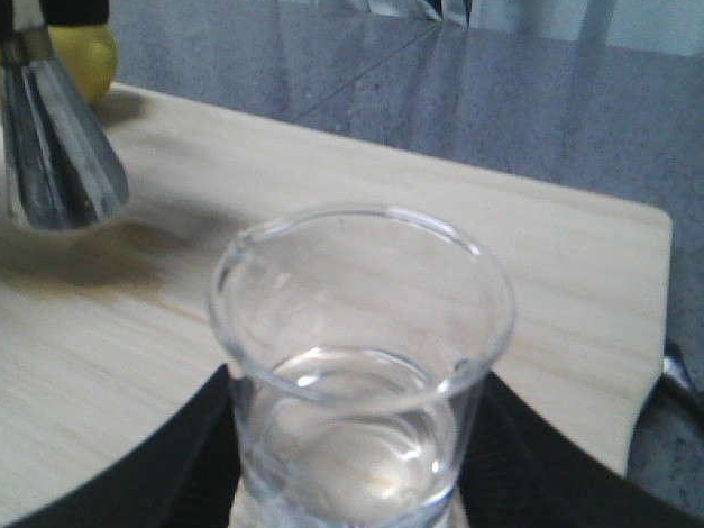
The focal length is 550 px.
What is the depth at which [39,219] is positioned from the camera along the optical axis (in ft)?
0.60

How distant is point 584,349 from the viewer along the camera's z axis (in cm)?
17.0

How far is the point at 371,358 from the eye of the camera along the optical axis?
15.8 centimetres

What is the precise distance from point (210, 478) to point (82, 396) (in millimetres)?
84

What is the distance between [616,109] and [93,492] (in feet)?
1.32

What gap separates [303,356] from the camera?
0.16 metres

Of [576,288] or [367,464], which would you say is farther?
[576,288]

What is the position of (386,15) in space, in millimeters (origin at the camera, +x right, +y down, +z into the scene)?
(37, -268, 589)

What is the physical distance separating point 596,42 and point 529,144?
0.27 metres

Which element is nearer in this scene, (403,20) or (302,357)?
(302,357)

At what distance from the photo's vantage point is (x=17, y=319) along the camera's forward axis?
0.18 meters

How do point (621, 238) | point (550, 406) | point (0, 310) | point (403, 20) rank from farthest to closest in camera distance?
point (403, 20), point (621, 238), point (0, 310), point (550, 406)

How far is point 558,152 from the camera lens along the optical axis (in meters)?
0.33

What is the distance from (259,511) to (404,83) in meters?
0.36

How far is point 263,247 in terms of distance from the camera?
20.4cm

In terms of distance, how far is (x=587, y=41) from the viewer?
528 mm

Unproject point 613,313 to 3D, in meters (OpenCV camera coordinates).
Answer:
(0.087, 0.017, 0.184)

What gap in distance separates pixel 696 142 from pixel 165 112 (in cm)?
32.1

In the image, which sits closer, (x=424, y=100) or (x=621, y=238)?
(x=621, y=238)

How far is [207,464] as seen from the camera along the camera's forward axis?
8.5 cm

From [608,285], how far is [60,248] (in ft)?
0.66

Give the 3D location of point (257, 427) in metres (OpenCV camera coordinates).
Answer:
(-0.021, 0.036, 0.122)

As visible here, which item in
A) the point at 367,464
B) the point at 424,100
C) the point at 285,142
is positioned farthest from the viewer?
the point at 424,100
